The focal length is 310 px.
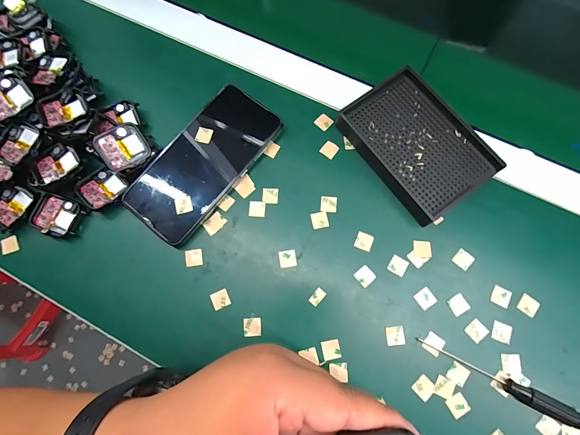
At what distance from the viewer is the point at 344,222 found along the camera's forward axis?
0.296 m

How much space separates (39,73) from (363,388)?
16.57 inches

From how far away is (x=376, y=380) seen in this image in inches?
10.29

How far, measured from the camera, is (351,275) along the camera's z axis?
28.3 centimetres

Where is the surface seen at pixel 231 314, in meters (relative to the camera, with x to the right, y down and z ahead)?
(-0.053, 0.088, 0.279)

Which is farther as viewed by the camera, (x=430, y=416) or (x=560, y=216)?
(x=560, y=216)

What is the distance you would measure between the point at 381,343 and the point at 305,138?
0.208 metres

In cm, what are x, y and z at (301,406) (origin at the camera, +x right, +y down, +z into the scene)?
(0.6, 8.8, 14.3)

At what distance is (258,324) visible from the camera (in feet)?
0.905

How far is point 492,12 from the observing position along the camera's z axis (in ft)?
2.651

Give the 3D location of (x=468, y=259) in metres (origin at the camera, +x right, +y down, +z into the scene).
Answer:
(0.164, 0.038, 0.282)

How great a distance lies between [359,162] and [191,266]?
7.57 inches

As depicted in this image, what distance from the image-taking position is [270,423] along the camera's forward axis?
0.139 meters

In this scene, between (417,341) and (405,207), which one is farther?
(405,207)

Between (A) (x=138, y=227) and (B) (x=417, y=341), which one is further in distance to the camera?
(A) (x=138, y=227)

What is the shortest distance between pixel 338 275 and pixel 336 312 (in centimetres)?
3.3

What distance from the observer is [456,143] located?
0.974 feet

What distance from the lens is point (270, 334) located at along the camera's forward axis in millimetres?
273

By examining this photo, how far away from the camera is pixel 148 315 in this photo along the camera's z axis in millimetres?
285

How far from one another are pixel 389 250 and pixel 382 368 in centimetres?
10.2

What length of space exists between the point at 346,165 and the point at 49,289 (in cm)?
31.3
